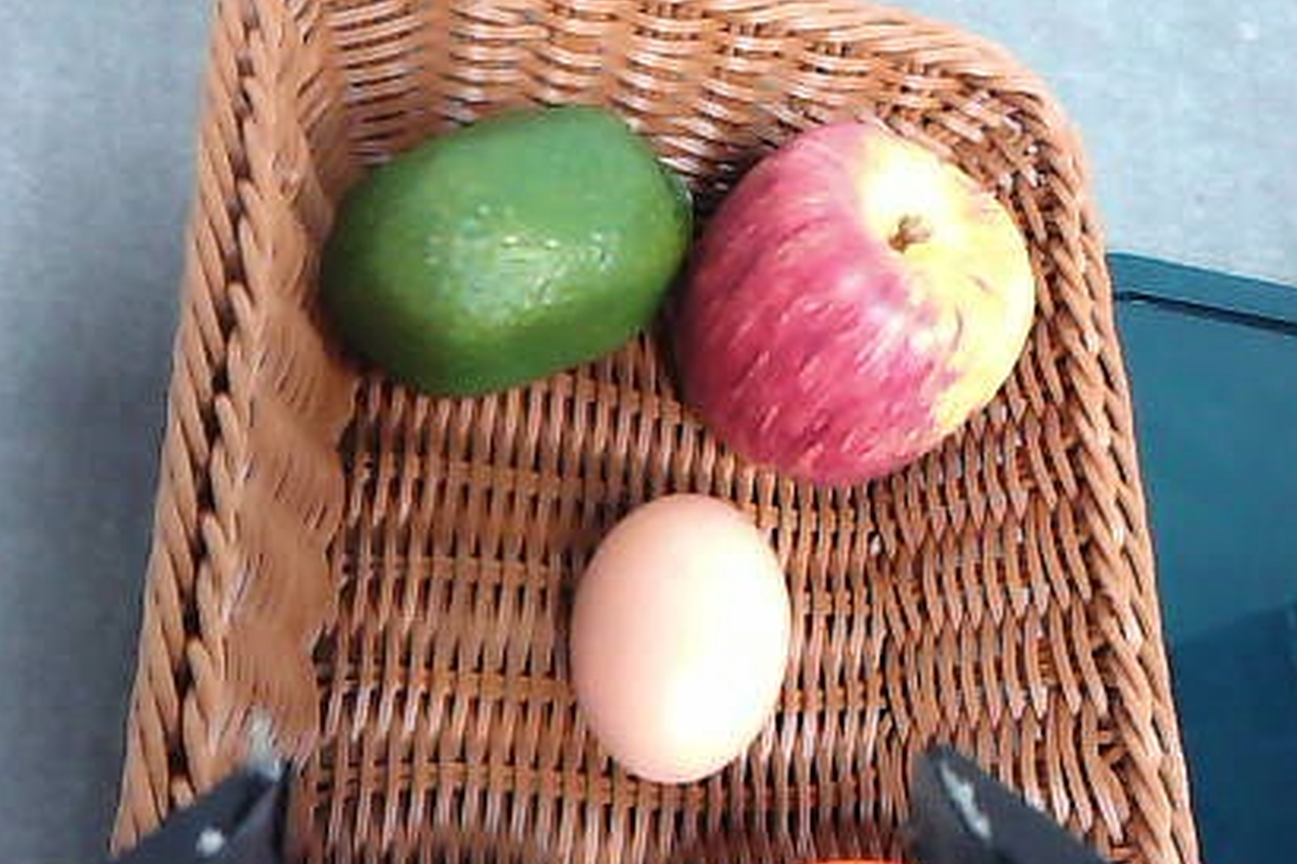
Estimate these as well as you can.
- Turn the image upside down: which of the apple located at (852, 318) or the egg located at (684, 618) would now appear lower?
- the apple
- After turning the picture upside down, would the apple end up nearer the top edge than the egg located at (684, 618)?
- no
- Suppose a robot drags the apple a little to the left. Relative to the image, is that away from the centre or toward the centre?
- toward the centre
